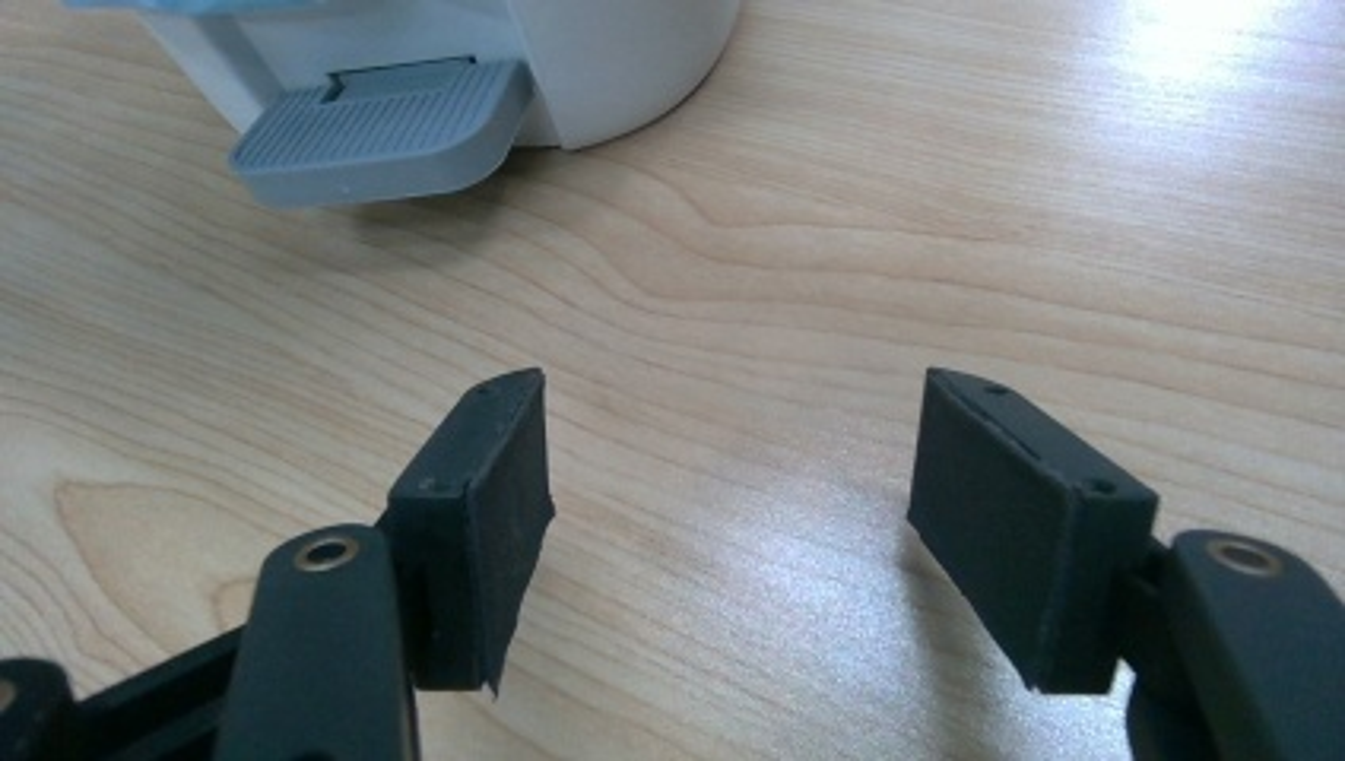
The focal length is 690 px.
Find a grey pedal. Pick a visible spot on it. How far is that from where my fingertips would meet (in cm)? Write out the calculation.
Where the fingertips would meet: pixel (725, 432), depth: about 11.2 cm
Grey pedal: pixel (398, 134), depth: about 15.2 cm
Ahead = object depth - fingertip depth = 15.2 - 11.2 = 4.0 cm
Right of the fingertips: about -6.9 cm
Down from the fingertips: about -6.3 cm
Total distance = sqrt(ahead^2 + right^2 + down^2) = sqrt(4.0^2 + (-6.9)^2 + (-6.3)^2) = 10.2 cm
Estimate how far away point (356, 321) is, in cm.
16.5
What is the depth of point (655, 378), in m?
0.141
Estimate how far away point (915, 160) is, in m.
0.164
